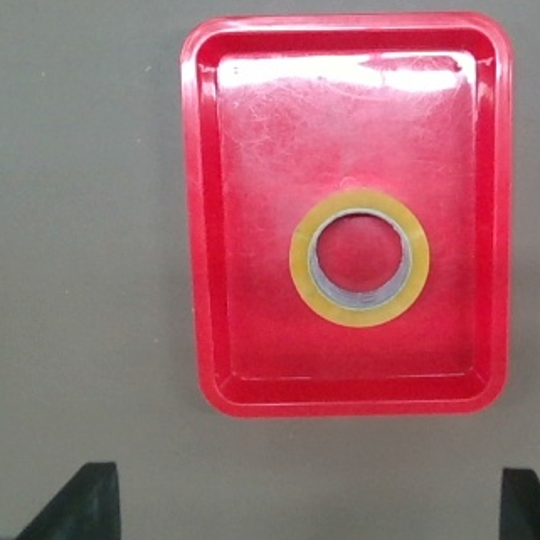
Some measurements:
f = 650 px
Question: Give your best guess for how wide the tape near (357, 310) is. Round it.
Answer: 11 centimeters

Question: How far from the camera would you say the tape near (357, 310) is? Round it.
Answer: 53 centimeters

